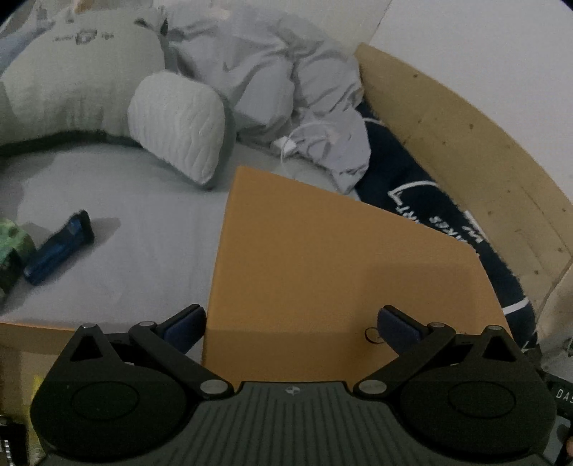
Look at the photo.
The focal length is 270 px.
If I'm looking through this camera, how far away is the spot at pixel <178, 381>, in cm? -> 6.2 centimeters
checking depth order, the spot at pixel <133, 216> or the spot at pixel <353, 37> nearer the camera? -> The spot at pixel <133, 216>
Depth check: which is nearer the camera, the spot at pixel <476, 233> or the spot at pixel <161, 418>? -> The spot at pixel <161, 418>
